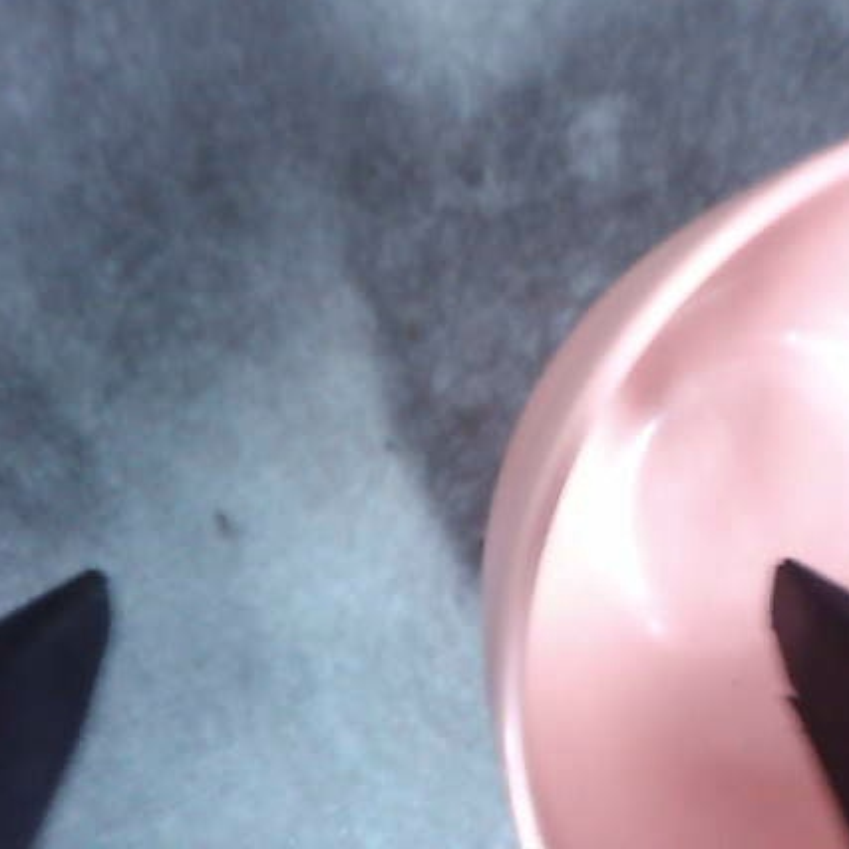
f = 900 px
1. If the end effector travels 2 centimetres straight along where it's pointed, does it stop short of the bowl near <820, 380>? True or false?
true
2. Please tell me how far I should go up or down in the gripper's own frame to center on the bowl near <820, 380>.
1.6 centimetres up
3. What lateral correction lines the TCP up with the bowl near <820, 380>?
6.2 centimetres right
